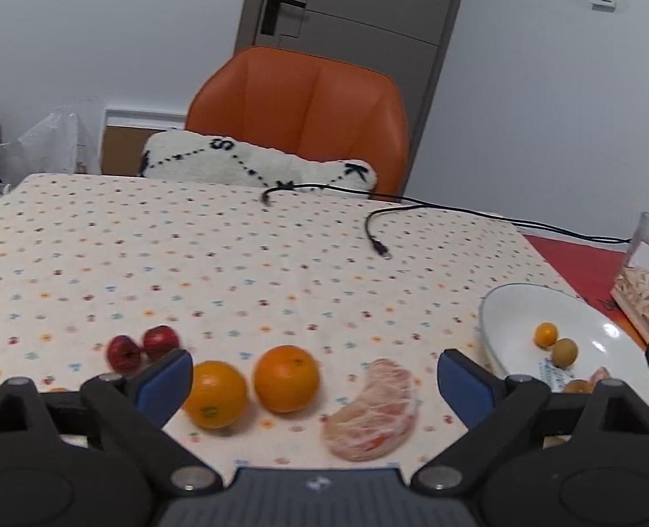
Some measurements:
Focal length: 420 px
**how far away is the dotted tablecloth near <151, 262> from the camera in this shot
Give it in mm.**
348 mm

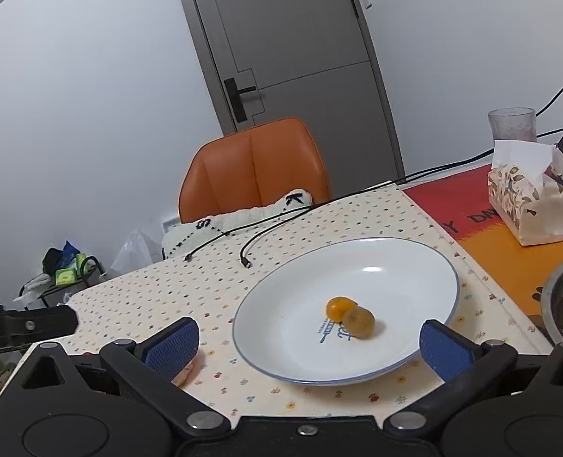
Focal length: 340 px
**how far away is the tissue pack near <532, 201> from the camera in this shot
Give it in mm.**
299 mm

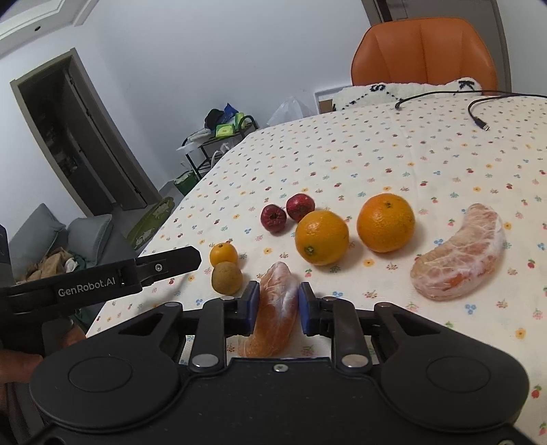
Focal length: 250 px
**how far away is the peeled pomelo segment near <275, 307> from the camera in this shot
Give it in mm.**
126 mm

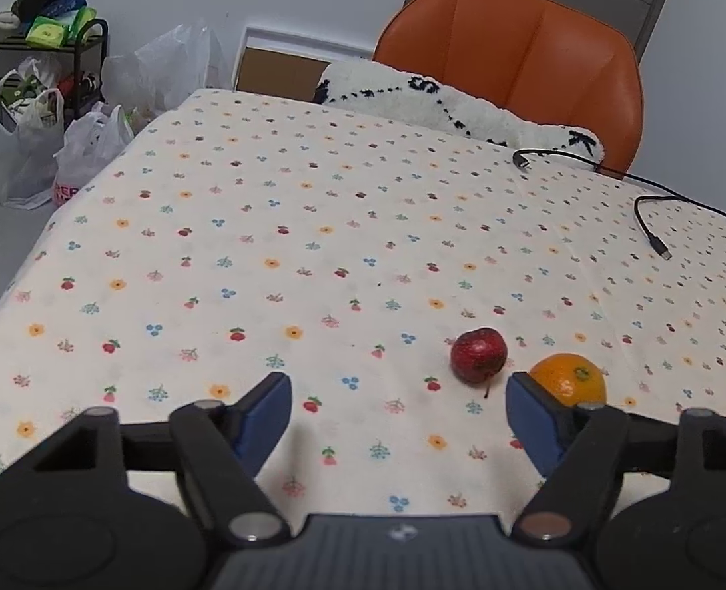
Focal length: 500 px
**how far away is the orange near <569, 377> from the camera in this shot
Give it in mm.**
193 mm

